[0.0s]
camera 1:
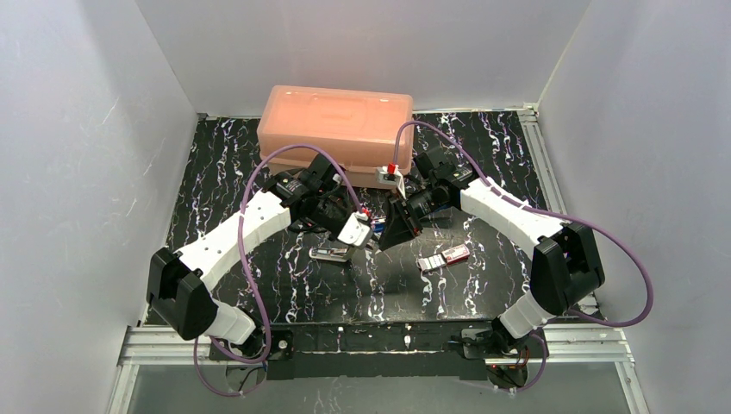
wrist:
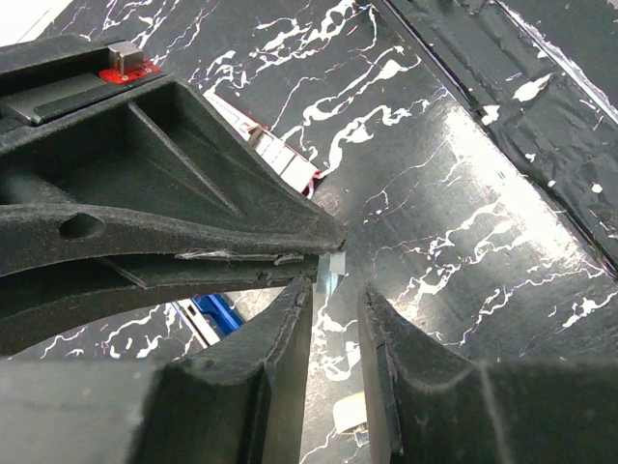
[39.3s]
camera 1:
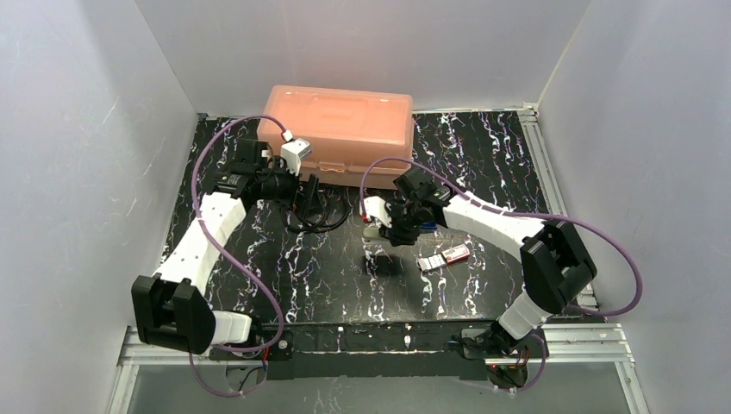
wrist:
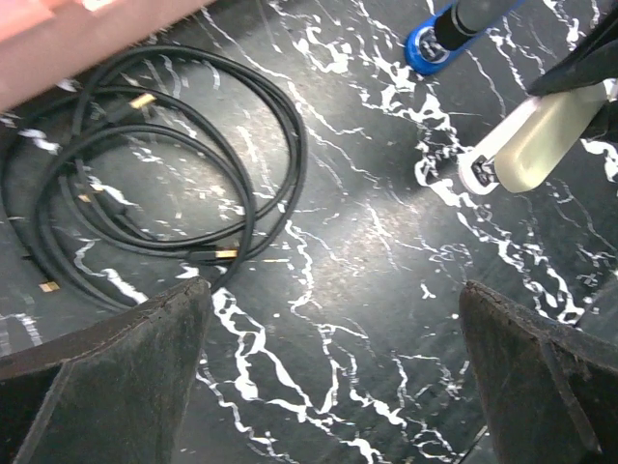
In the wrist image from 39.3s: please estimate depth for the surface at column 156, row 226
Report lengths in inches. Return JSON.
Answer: {"value_in": 11.7}
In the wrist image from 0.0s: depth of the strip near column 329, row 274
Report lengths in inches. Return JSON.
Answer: {"value_in": 5.8}
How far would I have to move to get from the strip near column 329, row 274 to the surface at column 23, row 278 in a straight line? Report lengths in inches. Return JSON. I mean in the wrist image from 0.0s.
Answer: {"value_in": 3.5}
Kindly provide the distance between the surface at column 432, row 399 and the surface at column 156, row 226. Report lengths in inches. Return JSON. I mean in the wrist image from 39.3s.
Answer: {"value_in": 10.2}
